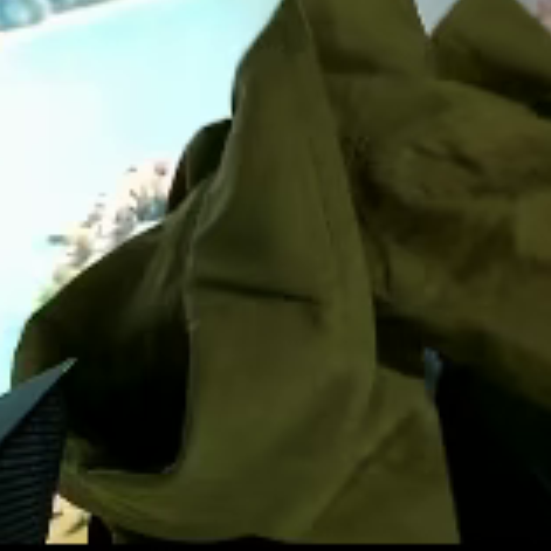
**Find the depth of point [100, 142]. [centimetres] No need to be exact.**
27 cm.

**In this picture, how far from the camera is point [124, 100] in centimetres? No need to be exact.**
27 cm.

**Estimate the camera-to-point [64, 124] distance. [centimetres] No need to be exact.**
27 cm.

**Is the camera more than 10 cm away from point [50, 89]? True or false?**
True.

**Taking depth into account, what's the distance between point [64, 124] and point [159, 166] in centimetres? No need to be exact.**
3 cm.

